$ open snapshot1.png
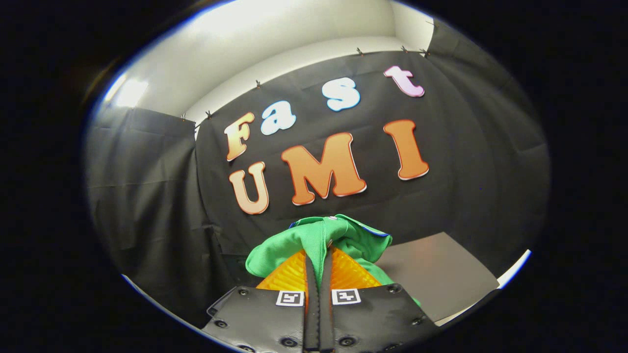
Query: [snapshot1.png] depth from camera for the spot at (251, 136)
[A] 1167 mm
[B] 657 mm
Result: B
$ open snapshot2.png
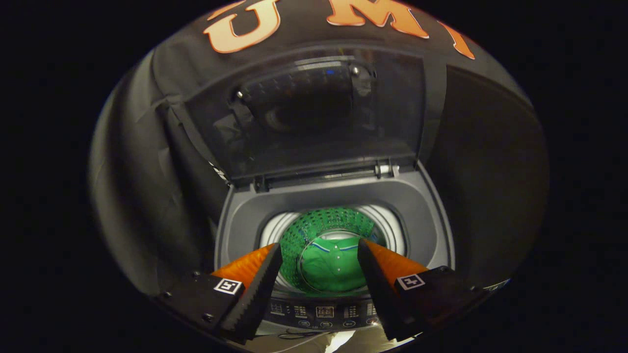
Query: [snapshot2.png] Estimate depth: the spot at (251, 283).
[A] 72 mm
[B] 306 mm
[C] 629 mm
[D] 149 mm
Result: A
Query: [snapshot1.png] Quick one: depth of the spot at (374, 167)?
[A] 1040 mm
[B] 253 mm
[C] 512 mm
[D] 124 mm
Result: C
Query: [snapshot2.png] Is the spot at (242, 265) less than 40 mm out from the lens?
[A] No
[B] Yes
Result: A
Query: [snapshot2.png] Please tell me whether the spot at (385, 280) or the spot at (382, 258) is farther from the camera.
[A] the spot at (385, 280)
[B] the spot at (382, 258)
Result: B
